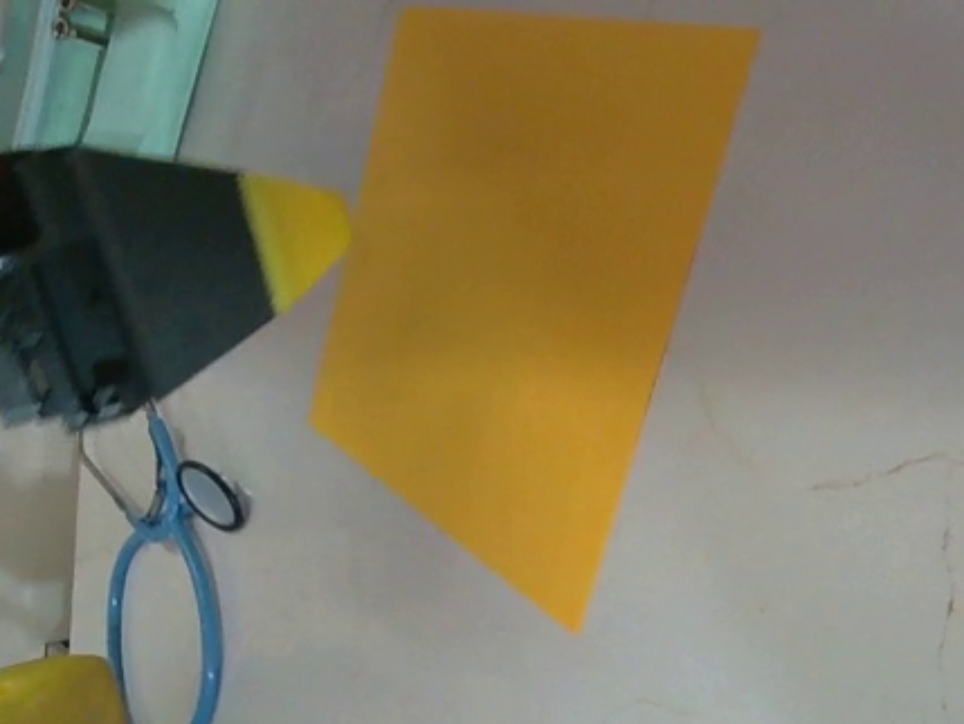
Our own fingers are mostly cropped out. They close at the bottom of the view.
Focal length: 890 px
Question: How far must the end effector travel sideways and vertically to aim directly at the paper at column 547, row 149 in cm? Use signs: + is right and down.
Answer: -0.3, -0.6

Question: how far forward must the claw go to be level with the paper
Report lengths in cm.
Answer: 25.0

